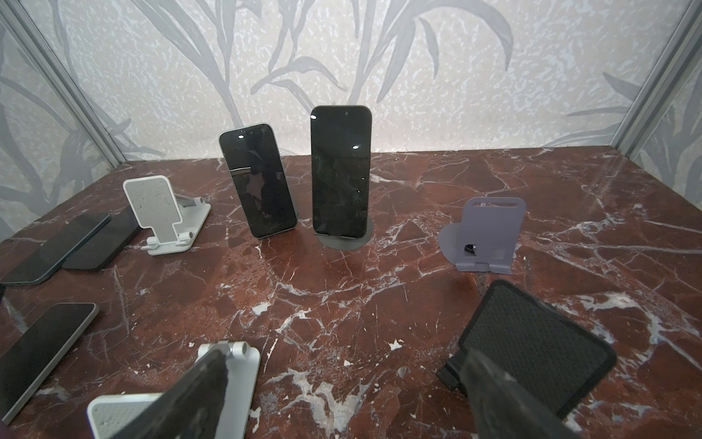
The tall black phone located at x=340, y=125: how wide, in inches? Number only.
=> 2.8
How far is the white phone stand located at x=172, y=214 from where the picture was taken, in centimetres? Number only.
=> 36.2
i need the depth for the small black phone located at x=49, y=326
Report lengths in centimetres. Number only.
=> 29.5
